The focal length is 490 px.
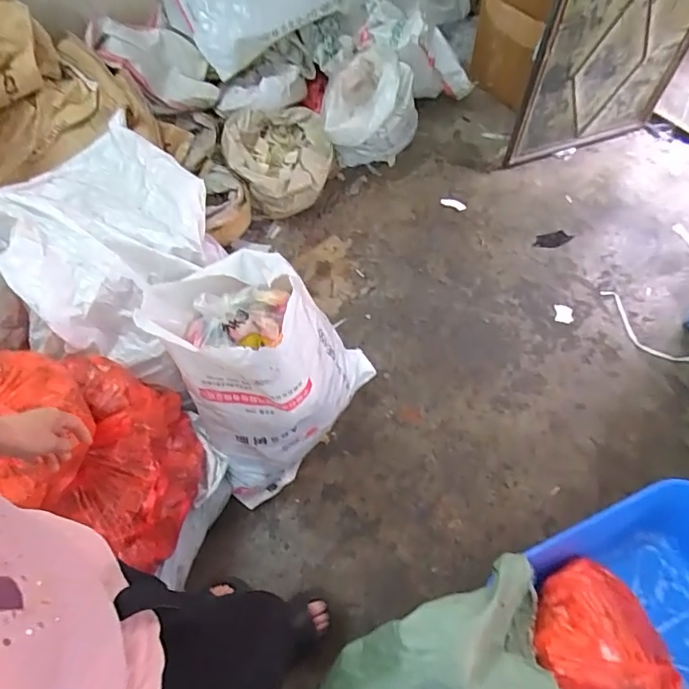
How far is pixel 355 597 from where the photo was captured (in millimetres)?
1104

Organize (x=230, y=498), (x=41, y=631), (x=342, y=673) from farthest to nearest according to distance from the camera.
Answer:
(x=230, y=498), (x=342, y=673), (x=41, y=631)

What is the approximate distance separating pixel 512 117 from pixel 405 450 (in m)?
1.362

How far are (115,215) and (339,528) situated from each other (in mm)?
921

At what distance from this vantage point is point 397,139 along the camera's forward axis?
1.674m

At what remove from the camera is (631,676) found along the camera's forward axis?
814 millimetres

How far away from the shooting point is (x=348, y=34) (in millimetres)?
1609

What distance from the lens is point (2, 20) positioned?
1.326 meters

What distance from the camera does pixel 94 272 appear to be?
1.017 metres

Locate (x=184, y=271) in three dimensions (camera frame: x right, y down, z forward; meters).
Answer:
(-0.370, -0.167, 1.129)

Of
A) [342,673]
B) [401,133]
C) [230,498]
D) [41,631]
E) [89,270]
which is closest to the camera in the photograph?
[41,631]

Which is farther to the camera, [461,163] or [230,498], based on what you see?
[461,163]

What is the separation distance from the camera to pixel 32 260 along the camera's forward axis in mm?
970

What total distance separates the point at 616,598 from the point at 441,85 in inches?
65.86

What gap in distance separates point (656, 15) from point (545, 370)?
1119 millimetres

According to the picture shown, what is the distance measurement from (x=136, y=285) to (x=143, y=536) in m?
0.518

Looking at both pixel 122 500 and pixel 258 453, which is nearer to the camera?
pixel 122 500

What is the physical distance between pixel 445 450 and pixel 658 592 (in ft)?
1.800

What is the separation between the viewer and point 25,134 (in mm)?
1384

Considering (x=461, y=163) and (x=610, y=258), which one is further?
(x=461, y=163)

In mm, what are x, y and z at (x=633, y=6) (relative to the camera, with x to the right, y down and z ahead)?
(825, -966, 1440)

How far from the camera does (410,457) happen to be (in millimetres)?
1249

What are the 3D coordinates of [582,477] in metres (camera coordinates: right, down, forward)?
(0.595, 0.334, 1.219)
